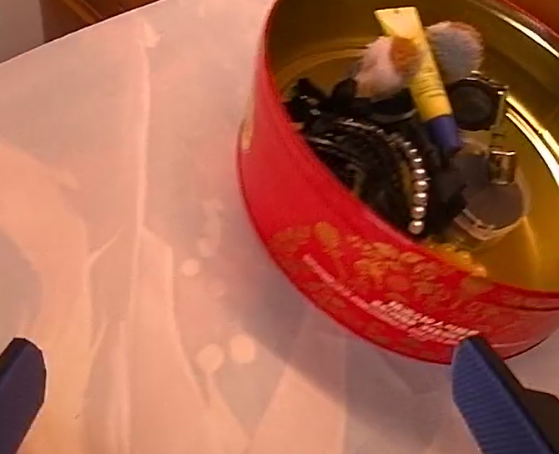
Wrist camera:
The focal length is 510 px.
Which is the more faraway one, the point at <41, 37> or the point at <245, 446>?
The point at <41, 37>
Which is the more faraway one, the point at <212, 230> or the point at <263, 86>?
The point at <212, 230>
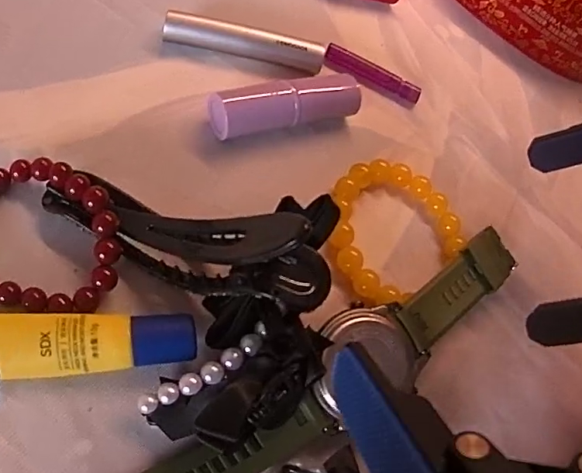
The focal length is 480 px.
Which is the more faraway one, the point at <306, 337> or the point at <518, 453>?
The point at <518, 453>
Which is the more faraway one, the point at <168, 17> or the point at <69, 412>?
The point at <168, 17>
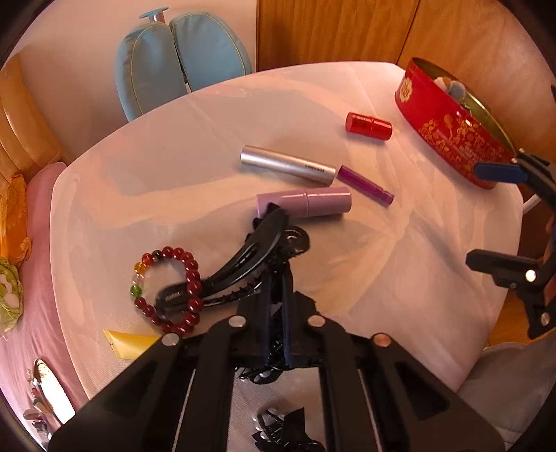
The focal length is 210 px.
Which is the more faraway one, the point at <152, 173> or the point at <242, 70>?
The point at <242, 70>
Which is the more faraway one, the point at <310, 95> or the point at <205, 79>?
The point at <205, 79>
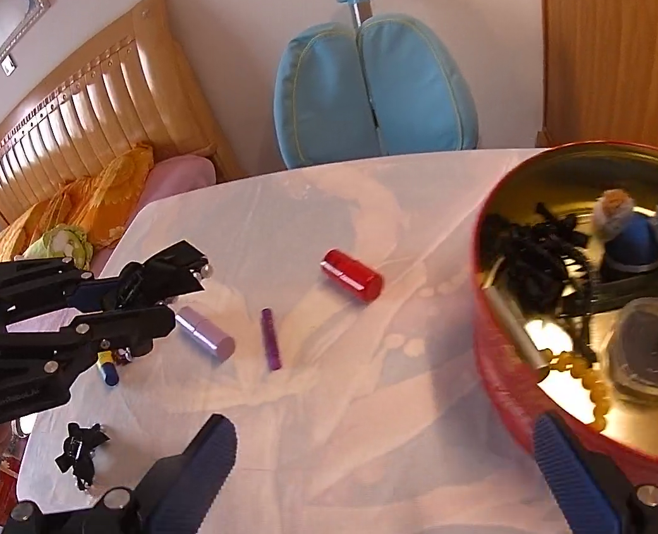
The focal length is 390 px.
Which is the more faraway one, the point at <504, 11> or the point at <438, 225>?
The point at <504, 11>
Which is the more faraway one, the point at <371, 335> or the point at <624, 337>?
The point at <371, 335>
